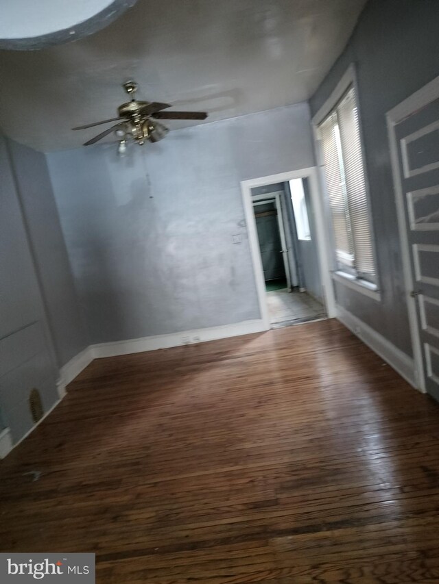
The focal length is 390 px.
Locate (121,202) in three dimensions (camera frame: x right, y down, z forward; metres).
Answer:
(-1.42, -1.30, 5.63)

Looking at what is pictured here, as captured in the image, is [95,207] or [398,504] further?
[95,207]

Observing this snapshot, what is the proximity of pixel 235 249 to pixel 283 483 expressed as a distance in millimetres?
3742

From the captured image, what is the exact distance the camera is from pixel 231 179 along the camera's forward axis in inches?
217

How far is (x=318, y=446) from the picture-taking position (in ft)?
8.86

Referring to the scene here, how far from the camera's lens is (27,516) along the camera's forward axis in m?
2.56

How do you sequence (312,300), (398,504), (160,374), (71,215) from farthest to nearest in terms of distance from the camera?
(312,300) → (71,215) → (160,374) → (398,504)

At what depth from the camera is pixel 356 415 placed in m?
3.01

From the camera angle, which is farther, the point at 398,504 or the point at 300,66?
the point at 300,66

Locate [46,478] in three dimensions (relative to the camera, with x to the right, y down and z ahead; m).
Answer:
(-1.33, 1.43, 2.98)

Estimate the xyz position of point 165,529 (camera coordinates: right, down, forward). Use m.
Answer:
(-0.31, 1.35, 2.21)

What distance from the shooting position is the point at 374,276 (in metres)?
3.90

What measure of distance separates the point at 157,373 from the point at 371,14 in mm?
4174

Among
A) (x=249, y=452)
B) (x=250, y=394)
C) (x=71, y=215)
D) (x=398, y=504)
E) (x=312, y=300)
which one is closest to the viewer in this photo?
(x=398, y=504)

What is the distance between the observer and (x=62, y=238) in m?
5.69

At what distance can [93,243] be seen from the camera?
5.74m

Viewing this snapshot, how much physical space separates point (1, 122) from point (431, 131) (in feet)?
13.2

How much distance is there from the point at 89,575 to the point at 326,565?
46.6 inches

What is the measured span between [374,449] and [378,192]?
83.8 inches

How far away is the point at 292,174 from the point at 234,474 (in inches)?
164

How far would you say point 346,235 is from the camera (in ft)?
15.7

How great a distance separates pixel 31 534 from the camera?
2.38 metres

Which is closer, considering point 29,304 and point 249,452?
point 249,452
